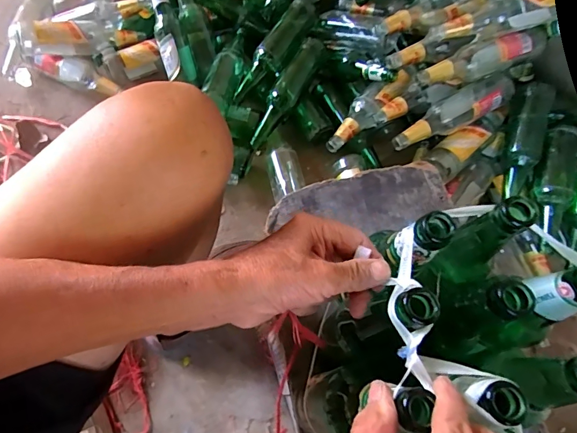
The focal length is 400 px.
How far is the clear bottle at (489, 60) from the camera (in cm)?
77.4
